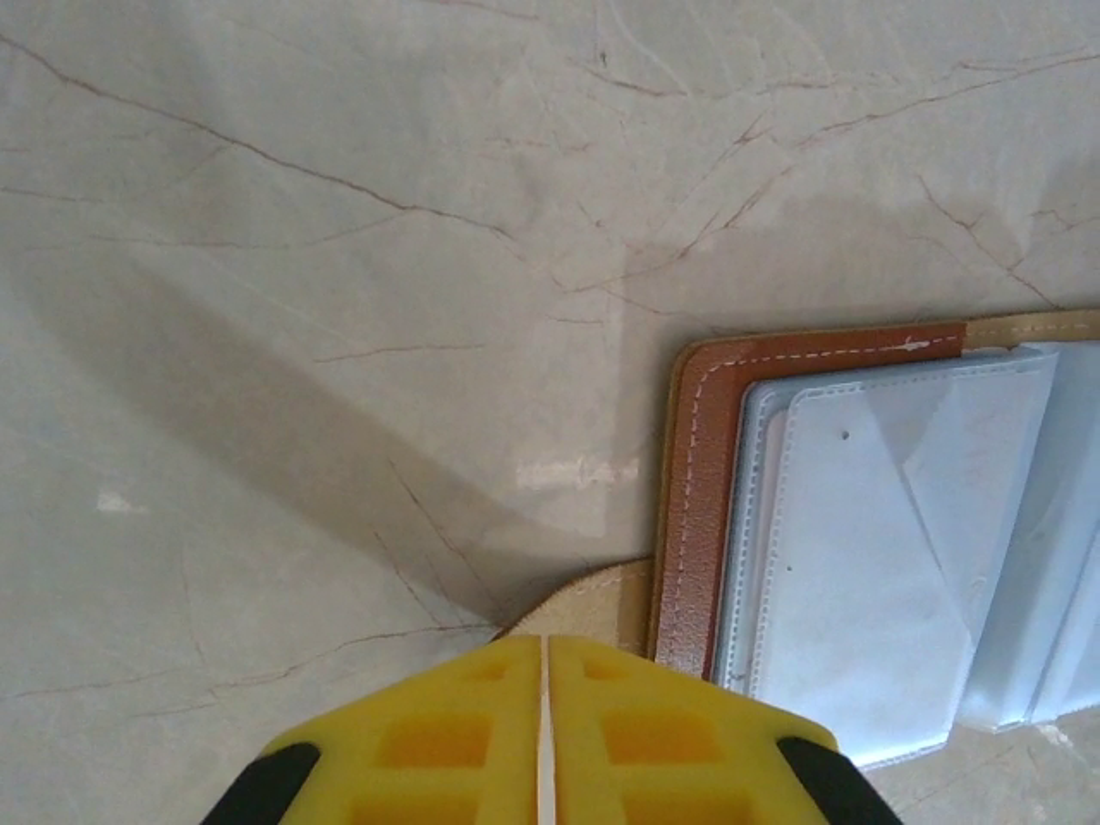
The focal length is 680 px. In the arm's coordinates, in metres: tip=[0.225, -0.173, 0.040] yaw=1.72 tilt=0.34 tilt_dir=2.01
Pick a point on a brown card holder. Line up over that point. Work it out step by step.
Brown card holder: pixel (655, 605)
Where the gripper would land: (496, 572)
Error right in the image ≈ 0.028 m
Error up in the image ≈ -0.009 m
Image right, in the arm's axes = (cos(yaw), sin(yaw)) = (cos(1.72), sin(1.72)) = (-0.149, 0.989)
Image up, in the arm's axes = (-sin(yaw), cos(yaw)) = (-0.989, -0.149)
Move = error right * image right + error up * image up = 0.028 * (-0.149, 0.989) + (-0.009) * (-0.989, -0.149) = (0.005, 0.029) m
Goal = tip + move = (0.225, -0.173) + (0.005, 0.029) = (0.230, -0.144) m
Length of the move = sqrt(0.005^2 + 0.029^2) = 0.029 m
Lined up before the move (within 0.02 m)? 0.029 >= 0.02, so no
